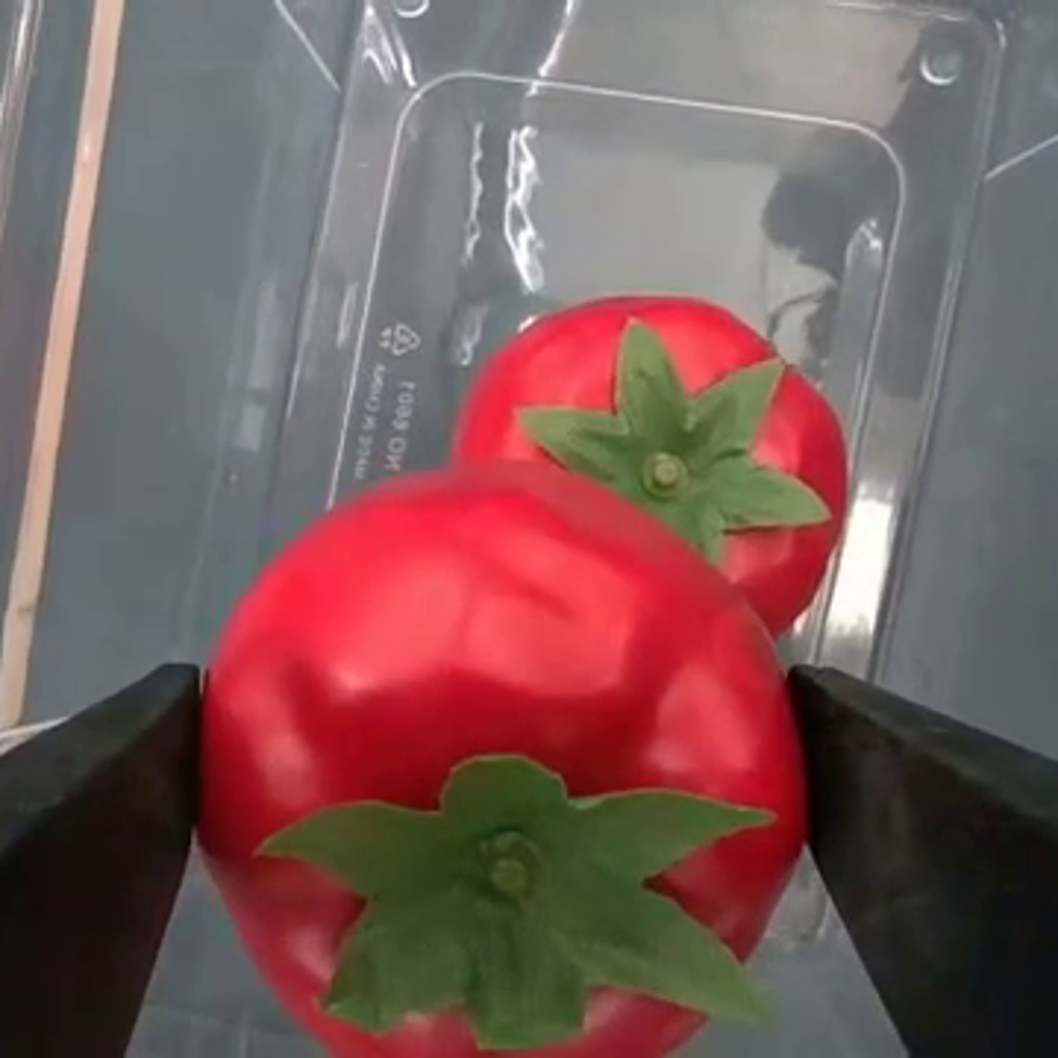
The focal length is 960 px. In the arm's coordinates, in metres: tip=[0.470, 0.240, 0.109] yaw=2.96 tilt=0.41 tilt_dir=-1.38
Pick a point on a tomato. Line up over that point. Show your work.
Tomato: pixel (492, 648)
Where the gripper would land: (499, 703)
Offset right in the image: about 0.002 m
Offset up in the image: about 0.008 m
Image right, in the arm's axes = (cos(yaw), sin(yaw)) = (cos(2.96), sin(2.96)) = (-0.984, 0.181)
Image up, in the arm's axes = (-sin(yaw), cos(yaw)) = (-0.181, -0.984)
Move = offset right * image right + offset up * image up = 0.002 * (-0.984, 0.181) + 0.008 * (-0.181, -0.984) = (-0.003, -0.008) m
Goal = tip + move = (0.470, 0.240) + (-0.003, -0.008) = (0.467, 0.232) m
Length of the move = sqrt((-0.003)^2 + (-0.008)^2) = 0.009 m
Lined up before moving (within 0.02 m)? 0.009 < 0.02, so yes
